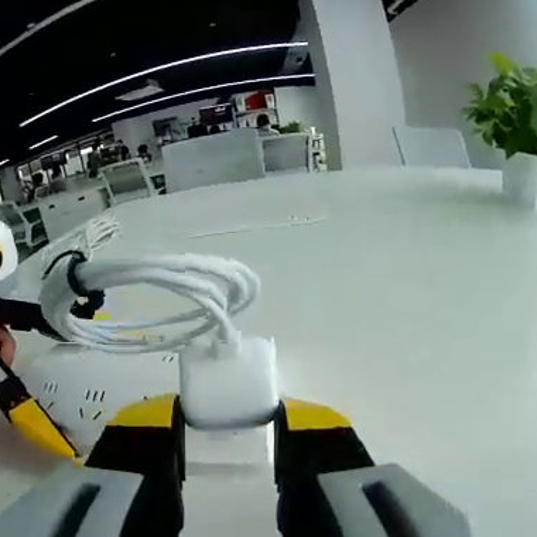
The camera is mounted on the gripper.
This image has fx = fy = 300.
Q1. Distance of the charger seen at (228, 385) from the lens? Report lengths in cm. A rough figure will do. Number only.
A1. 10

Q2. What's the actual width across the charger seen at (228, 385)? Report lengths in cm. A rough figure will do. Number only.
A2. 4

